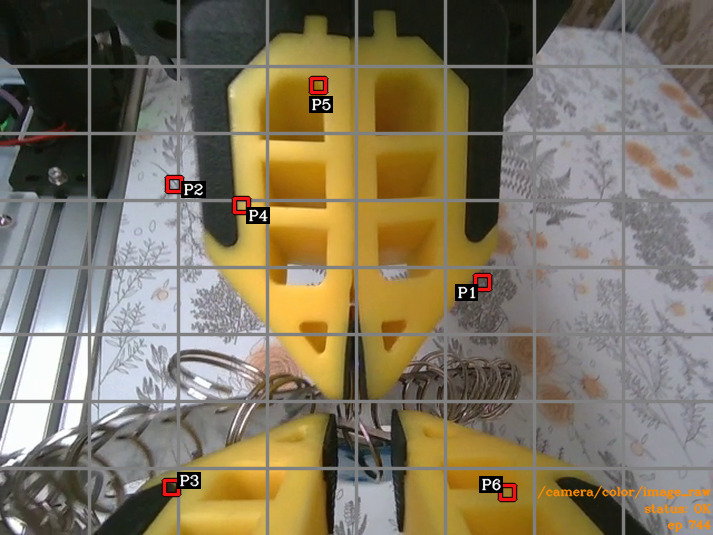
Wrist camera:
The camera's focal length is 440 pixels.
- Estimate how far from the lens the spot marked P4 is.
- 7.3 centimeters
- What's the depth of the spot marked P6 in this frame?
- 5.9 centimeters
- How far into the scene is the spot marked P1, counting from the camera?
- 36.8 centimeters
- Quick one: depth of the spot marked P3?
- 6.2 centimeters
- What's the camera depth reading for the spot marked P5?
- 7.0 centimeters
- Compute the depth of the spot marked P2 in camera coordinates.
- 37.0 centimeters
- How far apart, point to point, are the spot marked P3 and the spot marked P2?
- 35.0 centimeters
